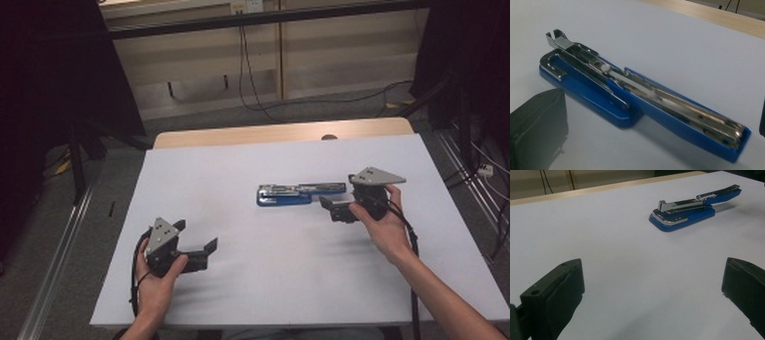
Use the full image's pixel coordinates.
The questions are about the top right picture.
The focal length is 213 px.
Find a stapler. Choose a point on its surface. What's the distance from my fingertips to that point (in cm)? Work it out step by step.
Where the fingertips would meet: pixel (661, 94), depth ≈ 11.2 cm
Stapler: pixel (633, 94), depth ≈ 16.8 cm
Ahead = object depth - fingertip depth = 16.8 - 11.2 = 5.6 cm
Right of the fingertips ≈ -1.7 cm
Down from the fingertips ≈ 0.3 cm
Straight-line distance = √(ahead² + right² + down²) = √(5.6² + (-1.7)² + 0.3²) = 5.9 cm
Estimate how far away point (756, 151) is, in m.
0.164
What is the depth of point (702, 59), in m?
0.252
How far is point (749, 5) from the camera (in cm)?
125.4
